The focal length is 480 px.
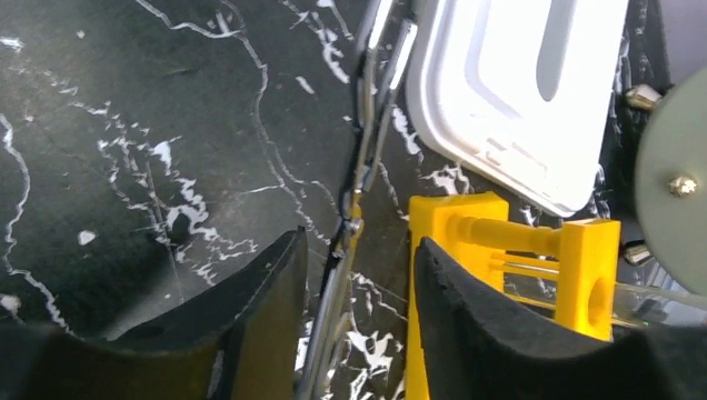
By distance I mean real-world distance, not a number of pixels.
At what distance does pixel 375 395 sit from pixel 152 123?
17.4 cm

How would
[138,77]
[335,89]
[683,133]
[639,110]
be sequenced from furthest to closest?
[639,110] → [683,133] → [335,89] → [138,77]

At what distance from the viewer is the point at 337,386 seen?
0.768 ft

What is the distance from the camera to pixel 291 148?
0.204 meters

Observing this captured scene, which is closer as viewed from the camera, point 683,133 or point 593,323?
point 593,323

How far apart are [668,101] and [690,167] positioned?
0.060 m

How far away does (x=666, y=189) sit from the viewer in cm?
41.5

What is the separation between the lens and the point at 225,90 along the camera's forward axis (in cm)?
18.2

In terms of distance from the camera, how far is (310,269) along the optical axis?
0.370 feet

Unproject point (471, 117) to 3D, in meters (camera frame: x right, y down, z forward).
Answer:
(0.065, -0.046, 0.262)

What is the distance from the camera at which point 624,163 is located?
18.07 inches

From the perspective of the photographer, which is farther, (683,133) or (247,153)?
(683,133)

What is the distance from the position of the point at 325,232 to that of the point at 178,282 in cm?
6.9

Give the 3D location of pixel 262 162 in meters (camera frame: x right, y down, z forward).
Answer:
(-0.037, -0.015, 0.196)

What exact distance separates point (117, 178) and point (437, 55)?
0.163 meters

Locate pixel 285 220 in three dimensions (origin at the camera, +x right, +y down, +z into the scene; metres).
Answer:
(-0.029, 0.009, 0.205)

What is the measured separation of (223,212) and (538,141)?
21.7 centimetres

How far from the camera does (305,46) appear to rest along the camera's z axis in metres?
0.204

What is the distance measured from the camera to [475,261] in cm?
26.7

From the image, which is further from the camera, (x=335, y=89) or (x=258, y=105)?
(x=335, y=89)

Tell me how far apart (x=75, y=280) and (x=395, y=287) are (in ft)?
0.495

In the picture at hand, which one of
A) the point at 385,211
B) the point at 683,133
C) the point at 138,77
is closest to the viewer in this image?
the point at 138,77

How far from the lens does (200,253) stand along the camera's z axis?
0.181 metres
